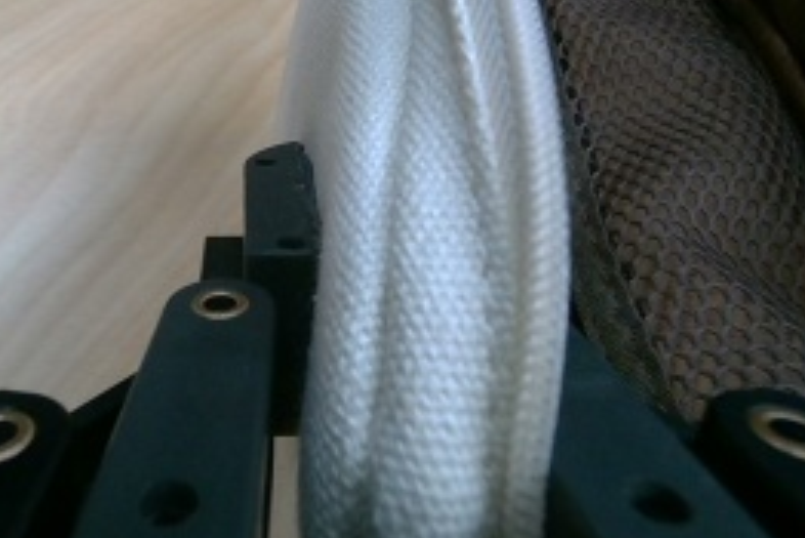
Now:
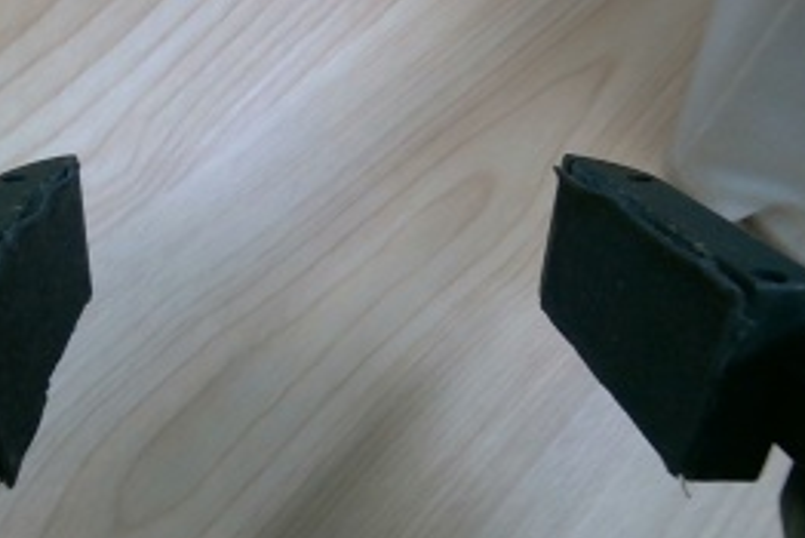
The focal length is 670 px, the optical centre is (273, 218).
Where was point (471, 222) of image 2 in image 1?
out of view
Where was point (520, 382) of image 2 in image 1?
out of view
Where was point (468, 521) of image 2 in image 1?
out of view
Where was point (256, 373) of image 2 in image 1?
out of view
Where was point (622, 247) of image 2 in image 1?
on the gripper
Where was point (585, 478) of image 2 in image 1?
out of view
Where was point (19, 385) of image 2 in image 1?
on the gripper
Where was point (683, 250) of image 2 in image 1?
on the gripper
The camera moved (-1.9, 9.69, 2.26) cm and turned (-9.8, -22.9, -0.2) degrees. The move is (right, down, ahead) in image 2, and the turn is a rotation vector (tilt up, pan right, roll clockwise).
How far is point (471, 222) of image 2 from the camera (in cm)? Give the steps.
In image 1: out of view, so can't triangulate
Estimated depth ≈ 15.2 cm
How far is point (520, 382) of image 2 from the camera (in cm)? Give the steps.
In image 1: out of view, so can't triangulate
Estimated depth ≈ 13.7 cm
